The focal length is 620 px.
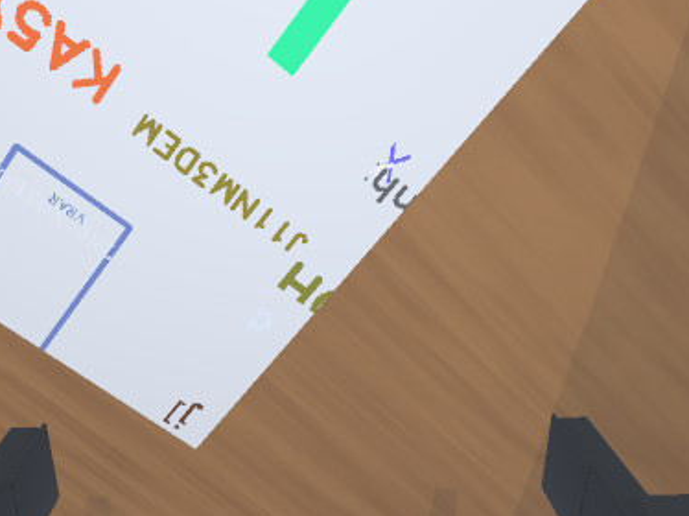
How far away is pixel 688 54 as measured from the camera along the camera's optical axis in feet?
0.551

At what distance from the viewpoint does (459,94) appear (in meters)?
0.167

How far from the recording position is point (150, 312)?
181 millimetres

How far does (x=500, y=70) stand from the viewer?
166 millimetres

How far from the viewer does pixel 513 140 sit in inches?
6.78

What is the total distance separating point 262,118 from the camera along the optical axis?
0.166 metres

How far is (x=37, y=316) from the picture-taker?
0.588 feet

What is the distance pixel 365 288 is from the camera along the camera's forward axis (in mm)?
183

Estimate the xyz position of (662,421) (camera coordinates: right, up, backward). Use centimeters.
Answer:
(10.1, -5.2, -20.4)

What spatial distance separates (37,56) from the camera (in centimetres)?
15.7
